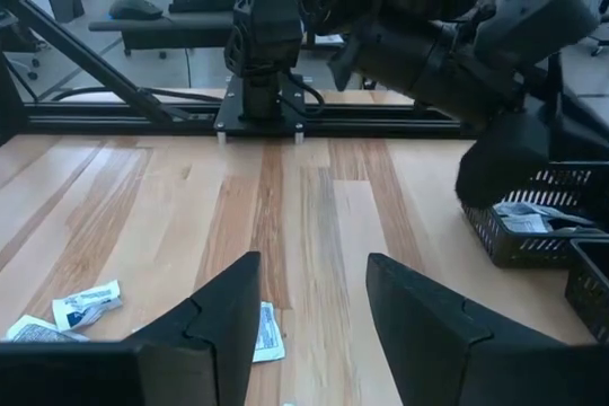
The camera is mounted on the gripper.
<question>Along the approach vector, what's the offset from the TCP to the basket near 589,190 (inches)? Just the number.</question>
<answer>10.4</answer>
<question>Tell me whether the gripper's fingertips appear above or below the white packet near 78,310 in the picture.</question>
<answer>above</answer>
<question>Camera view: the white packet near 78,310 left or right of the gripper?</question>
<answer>left</answer>
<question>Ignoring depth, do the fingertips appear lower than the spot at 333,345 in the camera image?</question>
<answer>no</answer>
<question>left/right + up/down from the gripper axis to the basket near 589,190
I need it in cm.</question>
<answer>right by 31.4 / down by 6.3</answer>
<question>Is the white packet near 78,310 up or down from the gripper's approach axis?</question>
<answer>down</answer>
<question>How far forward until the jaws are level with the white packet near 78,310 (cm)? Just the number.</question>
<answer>14.3</answer>
